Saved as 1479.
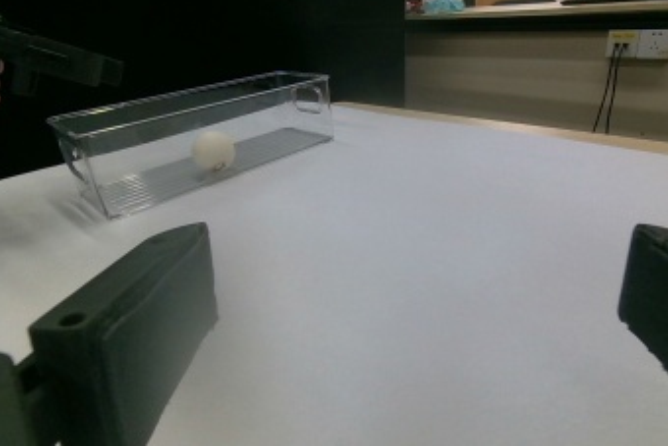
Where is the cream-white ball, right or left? left
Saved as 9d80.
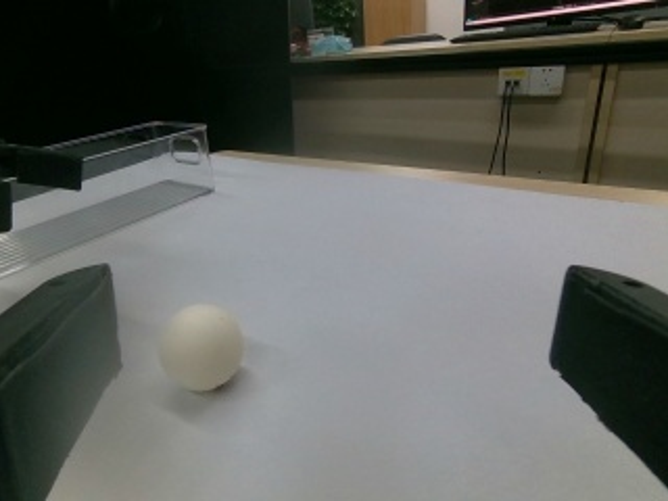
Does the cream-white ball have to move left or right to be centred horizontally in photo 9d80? right
